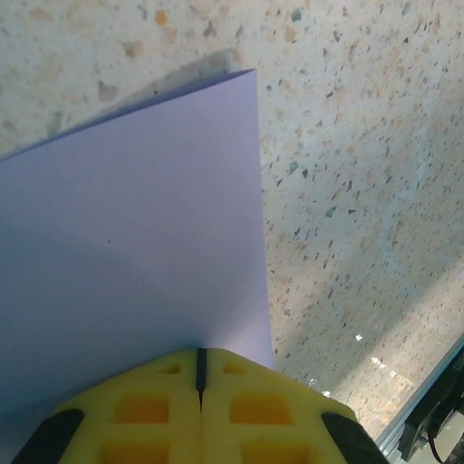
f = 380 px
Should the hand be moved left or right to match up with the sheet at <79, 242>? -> left
